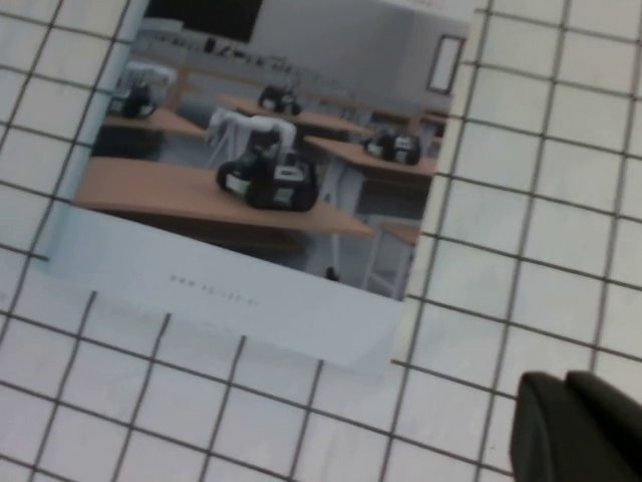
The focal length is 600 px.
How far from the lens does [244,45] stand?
0.407 m

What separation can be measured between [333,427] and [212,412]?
0.072 meters

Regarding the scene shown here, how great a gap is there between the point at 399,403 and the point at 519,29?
25.6cm

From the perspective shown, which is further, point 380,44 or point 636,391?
point 380,44

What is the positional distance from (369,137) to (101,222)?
0.585 ft

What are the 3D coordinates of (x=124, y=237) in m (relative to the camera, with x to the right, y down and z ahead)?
(-0.118, -0.007, 0.380)

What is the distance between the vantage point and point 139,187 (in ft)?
1.265

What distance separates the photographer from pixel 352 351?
0.354 metres

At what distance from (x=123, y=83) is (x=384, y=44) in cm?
17.6

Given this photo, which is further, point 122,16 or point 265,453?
point 122,16

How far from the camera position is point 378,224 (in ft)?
1.219

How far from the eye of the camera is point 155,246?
1.238 ft

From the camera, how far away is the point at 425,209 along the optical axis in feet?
1.229

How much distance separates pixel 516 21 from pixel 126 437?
361 millimetres

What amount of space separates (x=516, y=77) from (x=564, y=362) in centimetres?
18.2

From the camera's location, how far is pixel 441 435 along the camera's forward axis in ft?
1.121

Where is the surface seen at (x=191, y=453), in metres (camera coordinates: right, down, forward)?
(-0.070, 0.118, 0.351)

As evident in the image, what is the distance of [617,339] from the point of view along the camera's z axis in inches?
13.64

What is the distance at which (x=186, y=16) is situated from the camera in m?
0.415

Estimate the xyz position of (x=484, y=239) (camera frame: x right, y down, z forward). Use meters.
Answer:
(0.104, -0.006, 0.367)
